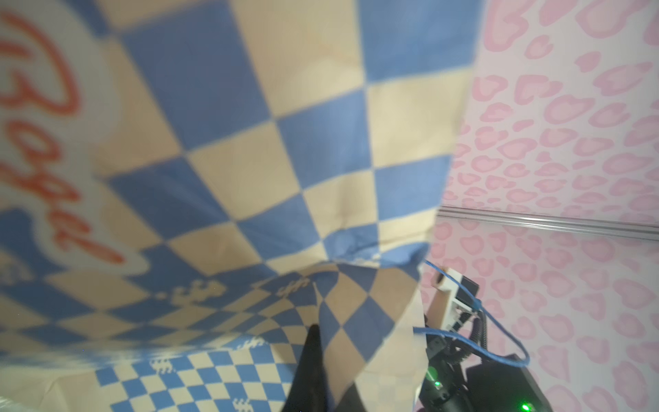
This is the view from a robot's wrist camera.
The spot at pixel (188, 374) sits 0.138m from the camera.
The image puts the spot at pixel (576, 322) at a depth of 0.639m.
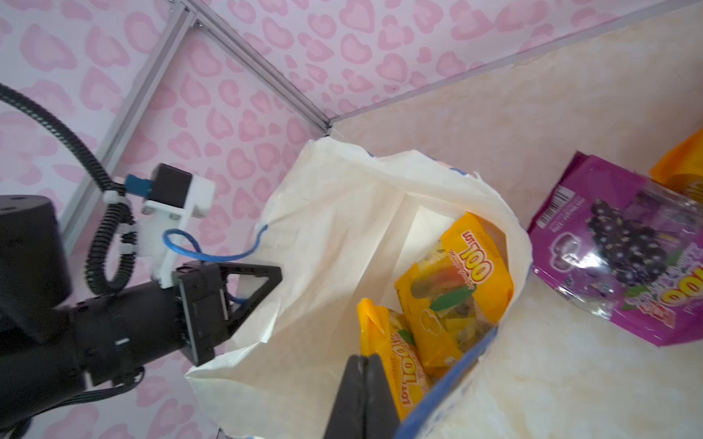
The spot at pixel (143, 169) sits 0.554m from the camera.
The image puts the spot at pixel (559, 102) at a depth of 0.408m.
